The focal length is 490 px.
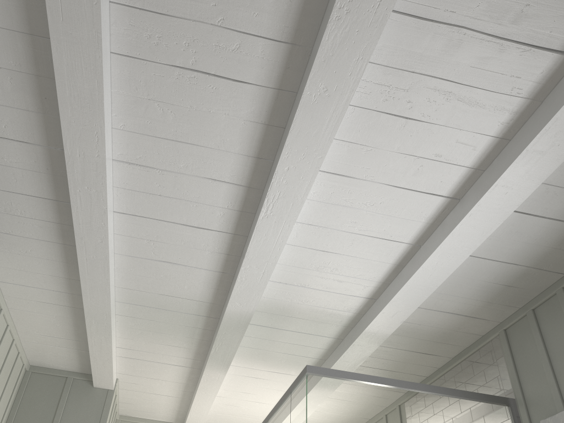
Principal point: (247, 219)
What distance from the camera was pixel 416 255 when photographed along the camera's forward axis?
8.09 ft

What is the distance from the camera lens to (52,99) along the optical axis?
190cm

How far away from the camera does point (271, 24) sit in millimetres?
1593

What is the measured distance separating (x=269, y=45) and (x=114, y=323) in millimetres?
2321

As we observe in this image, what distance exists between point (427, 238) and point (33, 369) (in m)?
3.40

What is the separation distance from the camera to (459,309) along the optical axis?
2869 mm

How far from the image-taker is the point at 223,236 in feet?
8.20

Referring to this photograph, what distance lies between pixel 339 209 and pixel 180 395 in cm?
288

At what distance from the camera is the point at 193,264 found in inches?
107

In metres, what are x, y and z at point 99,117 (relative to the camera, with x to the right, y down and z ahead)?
(-0.56, -0.38, 1.83)

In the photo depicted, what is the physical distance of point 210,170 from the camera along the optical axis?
2135mm

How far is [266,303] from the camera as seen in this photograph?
300 centimetres

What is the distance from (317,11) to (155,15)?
53cm

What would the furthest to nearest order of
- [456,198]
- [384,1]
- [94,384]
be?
[94,384] > [456,198] > [384,1]

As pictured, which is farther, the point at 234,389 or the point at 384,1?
the point at 234,389

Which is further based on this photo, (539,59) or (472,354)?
(472,354)

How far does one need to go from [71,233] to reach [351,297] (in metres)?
1.61

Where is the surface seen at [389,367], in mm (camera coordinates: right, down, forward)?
(1037, 1083, 3564)

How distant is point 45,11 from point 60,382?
3.36m

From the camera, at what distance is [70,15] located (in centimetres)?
152

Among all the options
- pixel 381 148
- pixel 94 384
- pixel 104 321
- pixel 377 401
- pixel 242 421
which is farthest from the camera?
pixel 242 421

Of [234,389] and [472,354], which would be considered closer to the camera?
[472,354]

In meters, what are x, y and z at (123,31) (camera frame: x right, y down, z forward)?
(-0.42, -0.64, 1.65)
